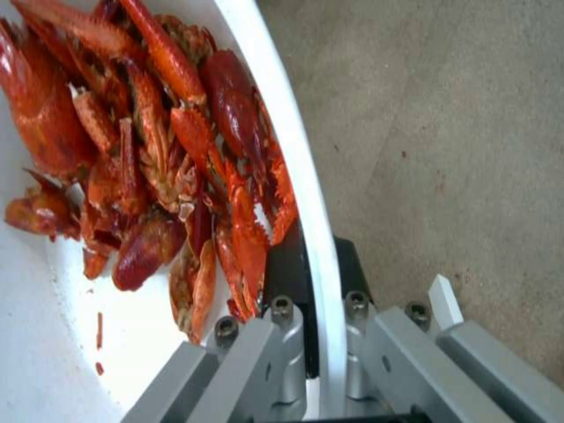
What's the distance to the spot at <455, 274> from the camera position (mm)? 712
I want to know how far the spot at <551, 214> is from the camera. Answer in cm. 67.3
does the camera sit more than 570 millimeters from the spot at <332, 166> yes
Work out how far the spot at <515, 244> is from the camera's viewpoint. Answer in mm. 688
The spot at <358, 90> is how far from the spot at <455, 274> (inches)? 16.6
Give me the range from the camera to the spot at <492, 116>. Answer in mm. 654
